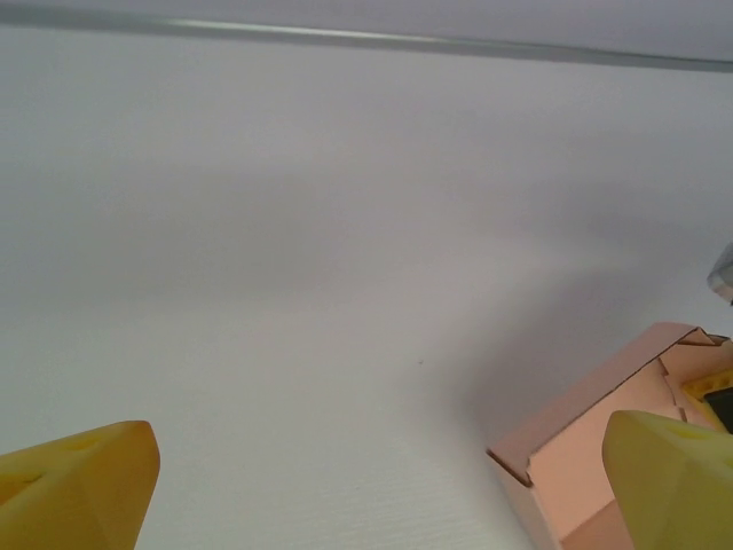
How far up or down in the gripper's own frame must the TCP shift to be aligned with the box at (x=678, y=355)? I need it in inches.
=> down 4 inches
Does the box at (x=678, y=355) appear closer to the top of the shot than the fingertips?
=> yes
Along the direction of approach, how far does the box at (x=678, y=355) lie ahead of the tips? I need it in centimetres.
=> ~15 centimetres
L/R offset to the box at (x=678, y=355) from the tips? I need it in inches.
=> right 7 inches
